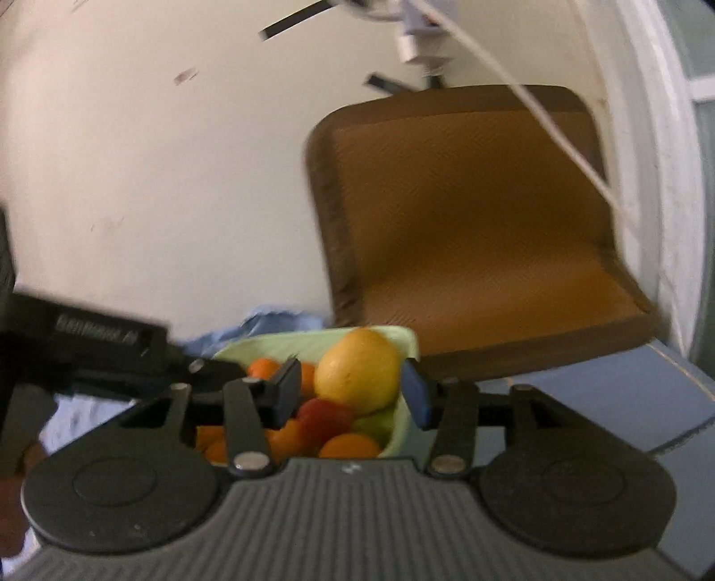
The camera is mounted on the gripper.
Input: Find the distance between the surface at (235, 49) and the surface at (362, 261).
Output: around 318 mm
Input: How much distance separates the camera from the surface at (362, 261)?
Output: around 367 mm
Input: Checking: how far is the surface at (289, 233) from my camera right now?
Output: around 387 mm
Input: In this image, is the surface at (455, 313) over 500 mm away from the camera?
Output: no
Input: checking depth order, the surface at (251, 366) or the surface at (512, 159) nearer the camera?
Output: the surface at (251, 366)
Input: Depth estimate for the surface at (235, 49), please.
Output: around 325 mm
